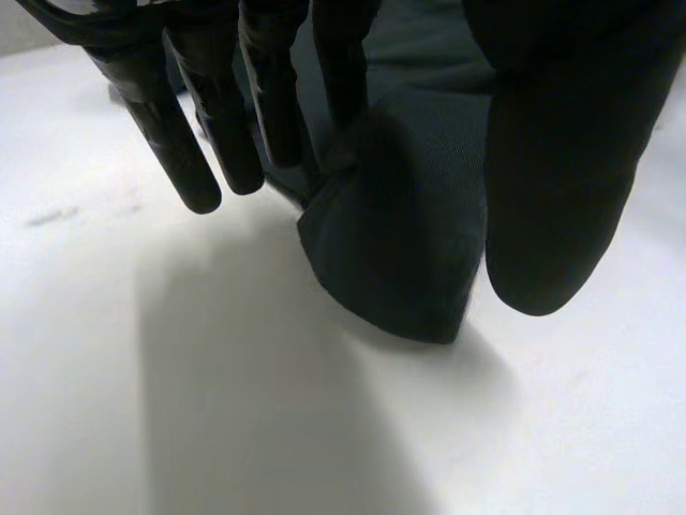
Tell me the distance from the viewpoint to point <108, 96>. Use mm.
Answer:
Roughly 454 mm
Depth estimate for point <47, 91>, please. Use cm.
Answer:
Roughly 48.4 cm
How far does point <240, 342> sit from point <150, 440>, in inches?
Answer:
Roughly 2.4 in
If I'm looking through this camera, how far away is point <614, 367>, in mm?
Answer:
Roughly 206 mm
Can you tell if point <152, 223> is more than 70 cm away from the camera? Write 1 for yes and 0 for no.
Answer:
0
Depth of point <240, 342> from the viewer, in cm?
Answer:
Roughly 22.8 cm
